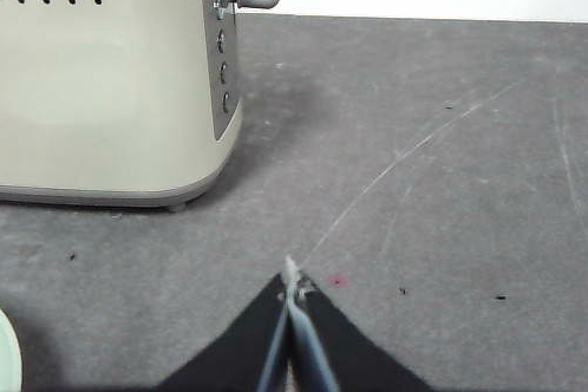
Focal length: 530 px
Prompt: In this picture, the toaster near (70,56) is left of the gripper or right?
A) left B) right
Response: A

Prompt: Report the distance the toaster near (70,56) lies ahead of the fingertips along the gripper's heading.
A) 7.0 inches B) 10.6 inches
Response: A

